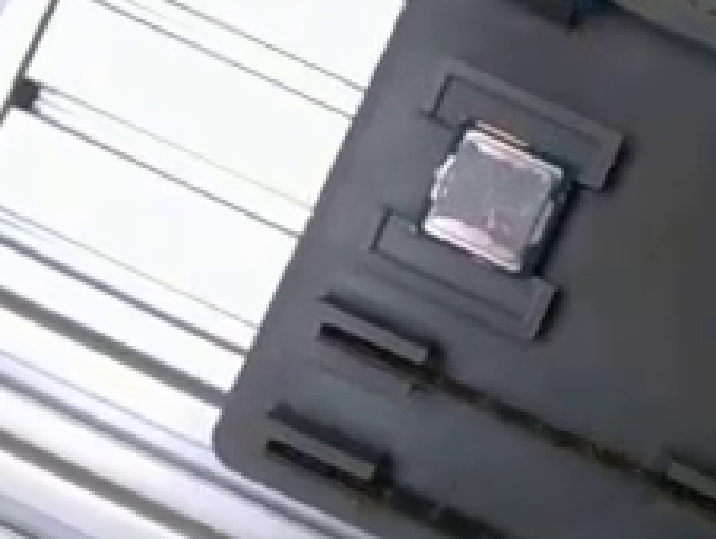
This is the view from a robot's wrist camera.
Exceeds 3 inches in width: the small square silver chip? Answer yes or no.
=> No
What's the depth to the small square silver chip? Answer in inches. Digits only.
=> 14
